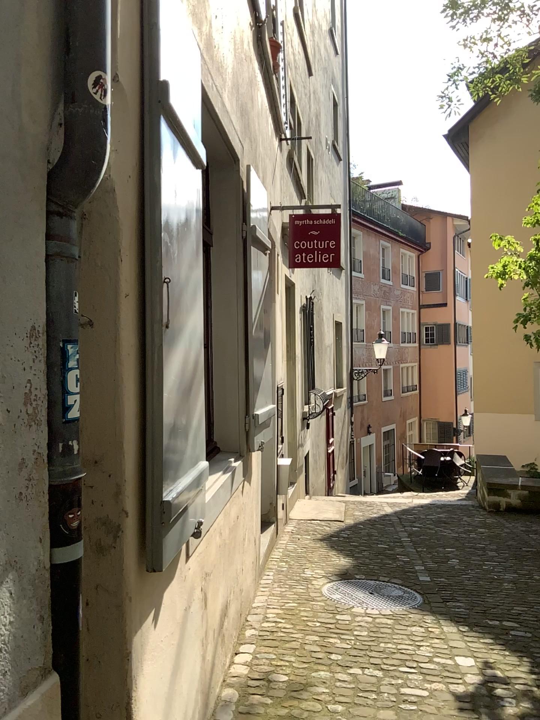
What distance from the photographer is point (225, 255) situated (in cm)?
352

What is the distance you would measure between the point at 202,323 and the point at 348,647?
1994 millimetres

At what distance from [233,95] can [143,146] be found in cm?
211

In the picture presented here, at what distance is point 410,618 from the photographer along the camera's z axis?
3723mm

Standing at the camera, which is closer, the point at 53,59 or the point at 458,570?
the point at 53,59

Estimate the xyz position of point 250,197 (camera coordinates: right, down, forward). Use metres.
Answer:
(-0.13, -0.99, 3.69)

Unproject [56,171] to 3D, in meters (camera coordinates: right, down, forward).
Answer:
(-0.48, -0.42, 1.34)

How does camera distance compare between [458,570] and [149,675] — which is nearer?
[149,675]

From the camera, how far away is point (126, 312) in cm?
165

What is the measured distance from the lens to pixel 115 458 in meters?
1.64

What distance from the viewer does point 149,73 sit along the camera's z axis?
1673mm

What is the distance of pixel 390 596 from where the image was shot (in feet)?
13.4

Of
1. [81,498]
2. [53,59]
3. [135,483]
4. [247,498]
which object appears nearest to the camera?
[53,59]

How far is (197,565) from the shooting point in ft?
7.59

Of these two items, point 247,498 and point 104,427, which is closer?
point 104,427

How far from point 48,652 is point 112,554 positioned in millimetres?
353

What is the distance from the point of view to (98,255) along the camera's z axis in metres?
1.59

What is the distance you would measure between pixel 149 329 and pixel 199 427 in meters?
0.69

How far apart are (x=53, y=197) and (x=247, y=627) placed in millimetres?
2954

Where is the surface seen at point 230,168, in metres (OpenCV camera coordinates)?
(-0.24, -1.12, 3.54)

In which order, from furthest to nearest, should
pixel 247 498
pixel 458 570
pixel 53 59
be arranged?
1. pixel 458 570
2. pixel 247 498
3. pixel 53 59

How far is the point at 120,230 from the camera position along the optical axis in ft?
5.35

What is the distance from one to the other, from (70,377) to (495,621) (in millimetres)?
3400
